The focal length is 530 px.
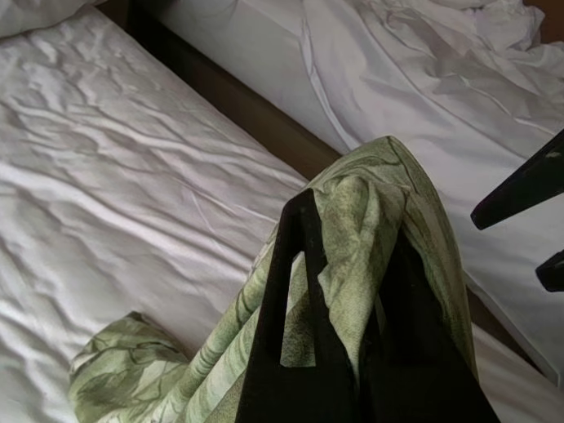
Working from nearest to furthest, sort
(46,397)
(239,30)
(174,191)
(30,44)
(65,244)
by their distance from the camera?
1. (46,397)
2. (65,244)
3. (174,191)
4. (30,44)
5. (239,30)

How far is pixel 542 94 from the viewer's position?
4.622 ft

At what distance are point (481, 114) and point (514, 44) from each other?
1.675ft

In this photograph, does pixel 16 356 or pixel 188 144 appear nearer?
pixel 16 356

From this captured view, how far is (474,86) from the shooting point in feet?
4.27

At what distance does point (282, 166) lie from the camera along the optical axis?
85.4 cm

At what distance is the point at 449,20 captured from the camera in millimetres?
1657

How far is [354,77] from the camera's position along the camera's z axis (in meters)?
1.33

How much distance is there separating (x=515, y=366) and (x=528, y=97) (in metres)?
0.90

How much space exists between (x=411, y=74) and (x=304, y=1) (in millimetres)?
417

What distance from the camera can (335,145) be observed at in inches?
59.94

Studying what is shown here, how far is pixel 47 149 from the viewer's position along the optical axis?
69.8cm

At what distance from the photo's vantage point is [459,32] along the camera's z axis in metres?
1.63

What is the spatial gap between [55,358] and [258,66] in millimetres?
1288

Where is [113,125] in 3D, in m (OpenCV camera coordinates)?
(-0.249, -0.127, 0.784)

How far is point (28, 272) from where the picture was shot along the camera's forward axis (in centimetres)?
53.4

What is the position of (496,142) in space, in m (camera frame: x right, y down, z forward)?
(0.476, -0.152, 1.173)

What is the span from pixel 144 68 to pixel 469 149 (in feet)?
2.37

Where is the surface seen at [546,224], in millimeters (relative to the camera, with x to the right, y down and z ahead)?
(557, 28, 1107)

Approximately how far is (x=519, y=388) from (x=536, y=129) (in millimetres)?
780

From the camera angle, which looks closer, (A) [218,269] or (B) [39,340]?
(B) [39,340]

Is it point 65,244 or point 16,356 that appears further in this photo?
point 65,244

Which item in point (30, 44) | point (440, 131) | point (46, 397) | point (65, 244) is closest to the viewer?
point (46, 397)
